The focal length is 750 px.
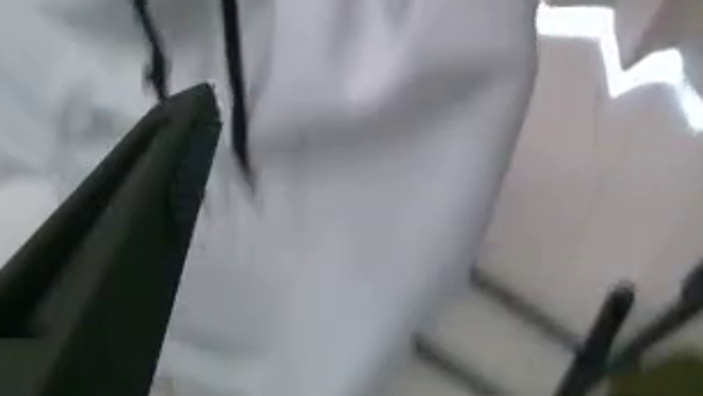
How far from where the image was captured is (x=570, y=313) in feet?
3.906

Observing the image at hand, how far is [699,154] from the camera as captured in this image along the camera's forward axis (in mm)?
1284

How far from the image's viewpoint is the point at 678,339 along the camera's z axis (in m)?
0.769

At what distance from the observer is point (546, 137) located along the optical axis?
130.9 centimetres

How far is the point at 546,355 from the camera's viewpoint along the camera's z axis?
3.822ft

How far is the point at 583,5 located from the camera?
1382mm

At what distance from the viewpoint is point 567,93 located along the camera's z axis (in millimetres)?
1342

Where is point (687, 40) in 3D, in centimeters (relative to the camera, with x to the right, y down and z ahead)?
(60.8, -28.4, 127.4)

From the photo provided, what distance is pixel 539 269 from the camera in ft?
4.002

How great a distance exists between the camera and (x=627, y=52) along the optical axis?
1346 millimetres
